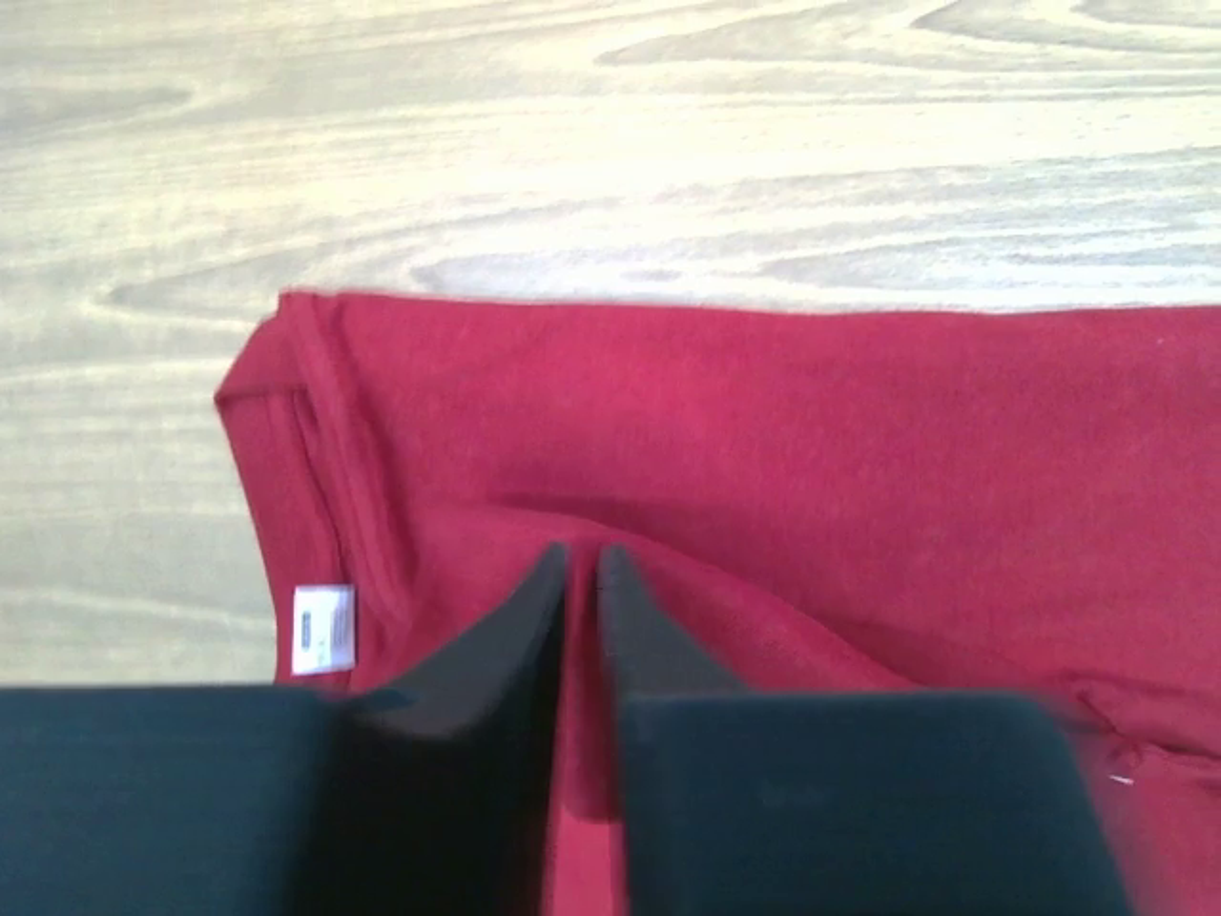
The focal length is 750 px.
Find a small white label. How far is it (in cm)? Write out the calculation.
Position in the image: (325, 609)
Endpoints: (323, 586), (323, 672)
Span in pixels = 672 - 586 = 86 px
Actual span: about 2.7 cm
Depth = focal length * actual span / span in pixels = 750 * 2.7 / 86 = 23.5 cm
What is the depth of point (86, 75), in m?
0.270
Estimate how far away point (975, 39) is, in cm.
22.2
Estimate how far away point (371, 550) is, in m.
0.234
